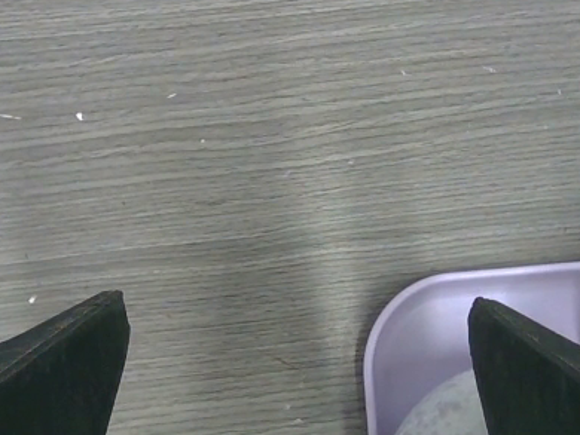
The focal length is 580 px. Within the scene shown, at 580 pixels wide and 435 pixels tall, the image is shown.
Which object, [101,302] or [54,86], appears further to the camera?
[54,86]

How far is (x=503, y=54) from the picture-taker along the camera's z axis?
9.26 inches

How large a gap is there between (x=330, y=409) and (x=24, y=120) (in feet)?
0.531

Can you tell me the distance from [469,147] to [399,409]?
105mm

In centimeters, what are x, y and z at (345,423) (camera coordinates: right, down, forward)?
(2.1, 7.8, 21.5)

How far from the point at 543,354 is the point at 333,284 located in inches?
4.88

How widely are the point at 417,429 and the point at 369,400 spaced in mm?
39

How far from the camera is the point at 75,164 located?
0.745 feet

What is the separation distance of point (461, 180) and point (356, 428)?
0.341 feet

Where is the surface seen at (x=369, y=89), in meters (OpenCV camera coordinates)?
(0.032, -0.051, 0.233)

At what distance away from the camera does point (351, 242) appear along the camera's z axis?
0.736ft

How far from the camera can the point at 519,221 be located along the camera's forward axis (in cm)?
22.6

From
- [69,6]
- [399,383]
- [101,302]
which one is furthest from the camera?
[69,6]

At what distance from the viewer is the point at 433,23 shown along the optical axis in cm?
23.7

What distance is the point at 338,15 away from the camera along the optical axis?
0.237 meters

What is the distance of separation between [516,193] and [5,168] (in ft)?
0.654

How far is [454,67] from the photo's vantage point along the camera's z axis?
234 mm

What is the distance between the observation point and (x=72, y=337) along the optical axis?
0.113 metres

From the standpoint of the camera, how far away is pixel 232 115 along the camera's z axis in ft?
0.756

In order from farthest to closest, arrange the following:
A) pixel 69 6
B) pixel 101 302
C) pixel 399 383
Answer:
pixel 69 6 > pixel 399 383 > pixel 101 302

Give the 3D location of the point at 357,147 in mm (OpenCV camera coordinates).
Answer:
(27, -27, 229)

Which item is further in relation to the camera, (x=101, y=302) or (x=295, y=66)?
(x=295, y=66)
